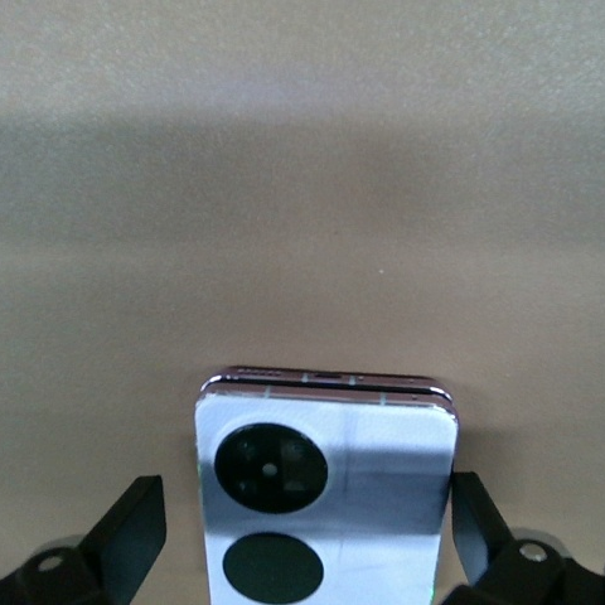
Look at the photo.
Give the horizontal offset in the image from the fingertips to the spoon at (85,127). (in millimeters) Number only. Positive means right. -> not visible
